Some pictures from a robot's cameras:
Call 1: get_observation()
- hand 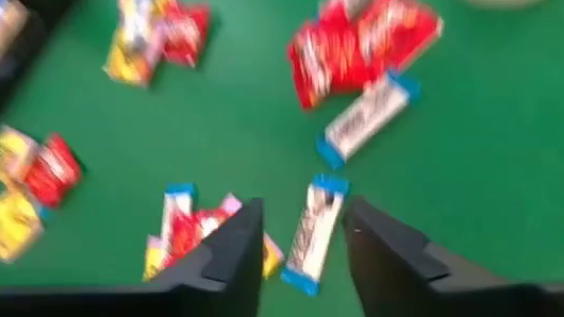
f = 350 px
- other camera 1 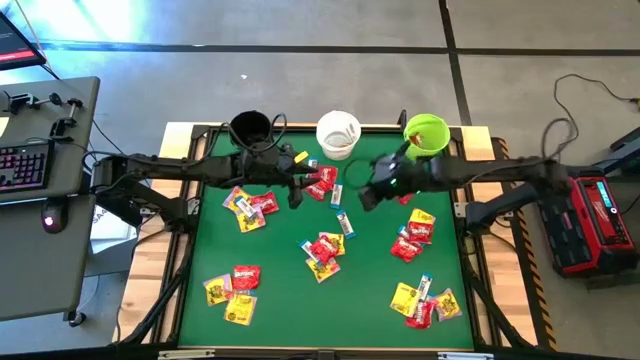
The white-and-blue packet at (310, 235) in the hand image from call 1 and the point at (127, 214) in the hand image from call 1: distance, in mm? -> 213 mm
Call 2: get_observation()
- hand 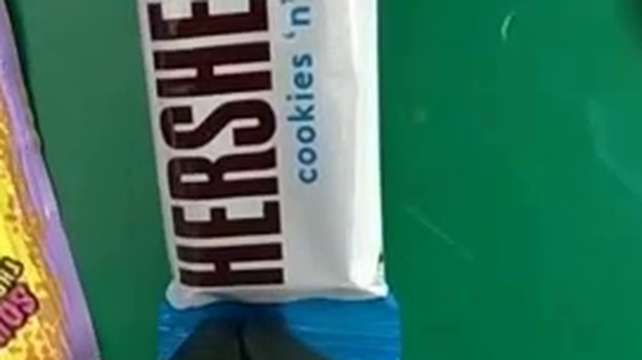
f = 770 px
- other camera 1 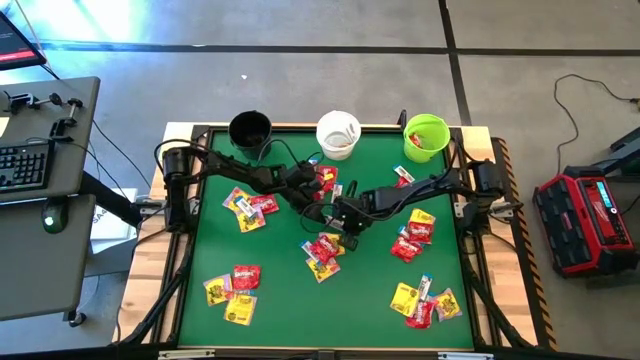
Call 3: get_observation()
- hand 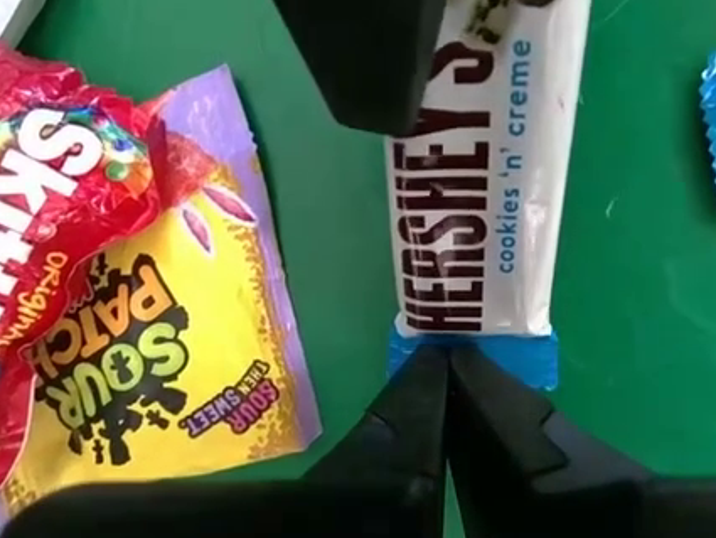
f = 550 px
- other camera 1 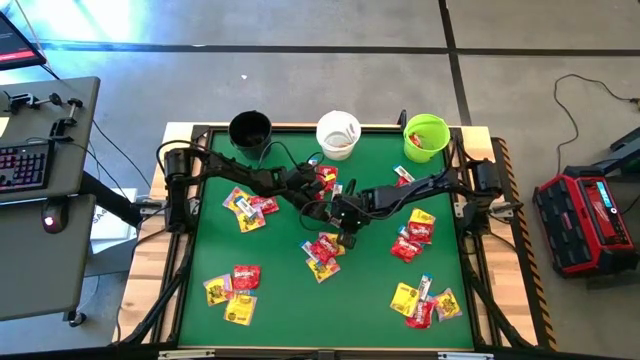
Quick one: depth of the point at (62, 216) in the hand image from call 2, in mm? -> 108 mm
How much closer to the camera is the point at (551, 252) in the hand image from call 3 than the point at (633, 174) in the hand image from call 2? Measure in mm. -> 22 mm
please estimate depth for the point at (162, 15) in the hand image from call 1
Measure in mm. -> 407 mm
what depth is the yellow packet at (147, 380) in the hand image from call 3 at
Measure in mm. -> 107 mm
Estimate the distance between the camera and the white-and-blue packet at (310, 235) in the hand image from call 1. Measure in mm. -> 299 mm
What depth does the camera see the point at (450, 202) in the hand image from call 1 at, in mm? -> 267 mm
